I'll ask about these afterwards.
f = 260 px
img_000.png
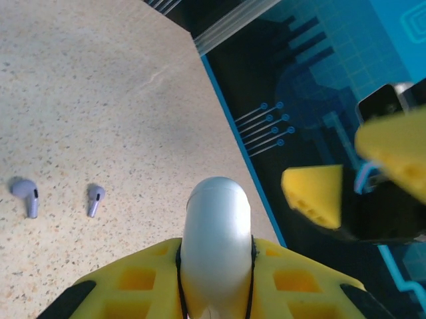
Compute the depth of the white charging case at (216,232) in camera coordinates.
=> Roughly 0.070 metres
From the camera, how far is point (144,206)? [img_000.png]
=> Roughly 0.324 metres
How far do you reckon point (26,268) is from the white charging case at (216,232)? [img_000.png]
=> Roughly 0.203 metres
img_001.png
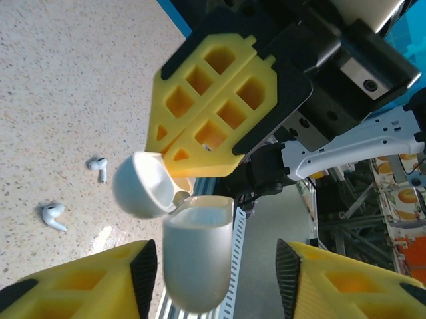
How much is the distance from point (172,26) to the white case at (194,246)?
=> Roughly 0.592 metres
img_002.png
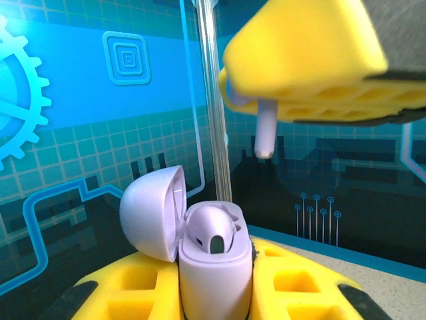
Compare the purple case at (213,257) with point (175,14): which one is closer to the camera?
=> The purple case at (213,257)
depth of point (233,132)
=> Roughly 0.825 metres
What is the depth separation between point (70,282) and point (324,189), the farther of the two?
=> Roughly 0.164 metres
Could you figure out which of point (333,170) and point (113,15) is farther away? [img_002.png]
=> Point (333,170)
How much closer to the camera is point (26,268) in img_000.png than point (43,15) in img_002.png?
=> 0.269 metres
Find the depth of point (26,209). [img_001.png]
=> Roughly 0.261 metres
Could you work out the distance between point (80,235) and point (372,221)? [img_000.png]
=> Roughly 0.257 metres
